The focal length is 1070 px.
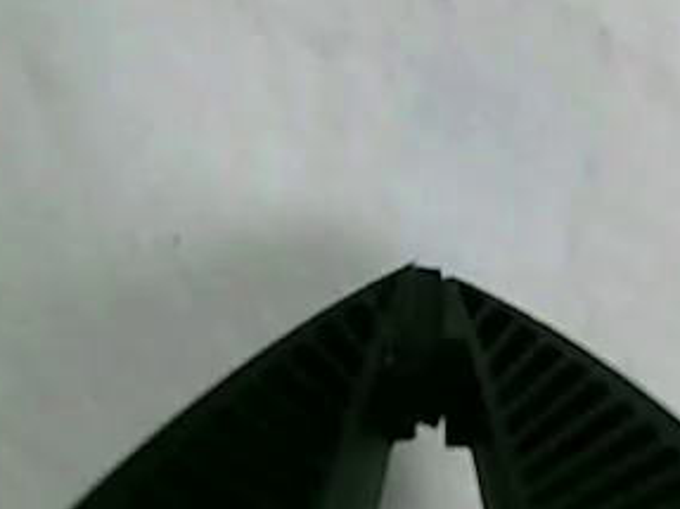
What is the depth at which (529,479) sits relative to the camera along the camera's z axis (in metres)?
0.096

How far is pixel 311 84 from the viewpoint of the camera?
0.148 metres

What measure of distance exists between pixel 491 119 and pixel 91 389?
2.57 inches

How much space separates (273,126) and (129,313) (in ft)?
0.105

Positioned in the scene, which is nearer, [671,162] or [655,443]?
[655,443]

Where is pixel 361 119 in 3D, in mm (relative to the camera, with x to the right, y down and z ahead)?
(3, -18, 146)

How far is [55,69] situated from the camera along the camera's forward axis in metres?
0.158

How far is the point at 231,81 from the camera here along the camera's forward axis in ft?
0.496

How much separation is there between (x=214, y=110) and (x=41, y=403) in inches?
1.81

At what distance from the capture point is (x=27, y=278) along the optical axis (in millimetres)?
157

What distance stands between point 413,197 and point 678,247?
3.6cm

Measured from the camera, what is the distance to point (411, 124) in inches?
5.69

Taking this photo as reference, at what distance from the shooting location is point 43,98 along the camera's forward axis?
0.518 feet

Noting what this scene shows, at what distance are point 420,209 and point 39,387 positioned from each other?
57mm

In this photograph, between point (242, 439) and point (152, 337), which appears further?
point (152, 337)

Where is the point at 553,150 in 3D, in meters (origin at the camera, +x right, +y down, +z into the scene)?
(0.028, -0.014, 0.140)

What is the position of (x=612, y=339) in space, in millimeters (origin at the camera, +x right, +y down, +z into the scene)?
(35, 11, 137)

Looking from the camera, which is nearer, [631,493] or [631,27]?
[631,493]

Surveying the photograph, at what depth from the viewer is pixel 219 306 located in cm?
15.0

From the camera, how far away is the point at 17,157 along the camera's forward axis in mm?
158

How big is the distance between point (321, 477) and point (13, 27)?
93 mm
